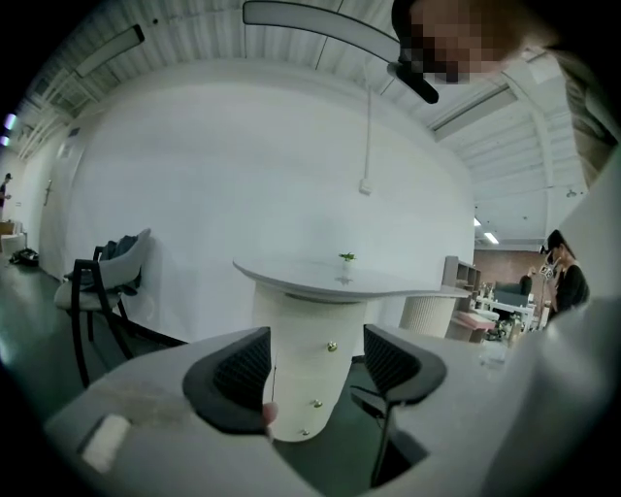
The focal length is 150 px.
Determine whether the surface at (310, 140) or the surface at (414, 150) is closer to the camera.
the surface at (310, 140)
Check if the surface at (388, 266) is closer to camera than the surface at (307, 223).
no
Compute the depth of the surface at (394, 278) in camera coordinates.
1015 millimetres
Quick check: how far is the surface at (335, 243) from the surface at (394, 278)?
549 millimetres
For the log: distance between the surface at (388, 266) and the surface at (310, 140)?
1036 millimetres
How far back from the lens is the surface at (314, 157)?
836 millimetres
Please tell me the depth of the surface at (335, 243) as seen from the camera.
889 millimetres
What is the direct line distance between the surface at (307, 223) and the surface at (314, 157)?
442 millimetres
